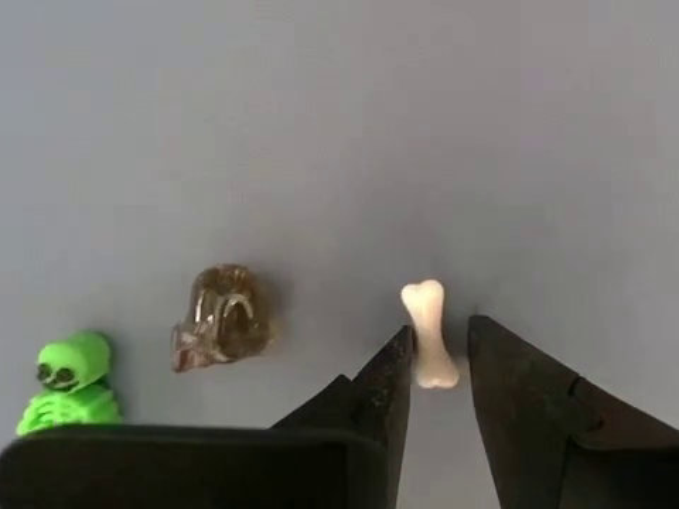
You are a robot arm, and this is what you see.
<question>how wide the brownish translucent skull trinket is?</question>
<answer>2 cm</answer>
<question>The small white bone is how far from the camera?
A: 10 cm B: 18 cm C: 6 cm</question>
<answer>A</answer>
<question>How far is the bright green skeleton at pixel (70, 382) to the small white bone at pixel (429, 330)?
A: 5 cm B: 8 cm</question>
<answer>B</answer>
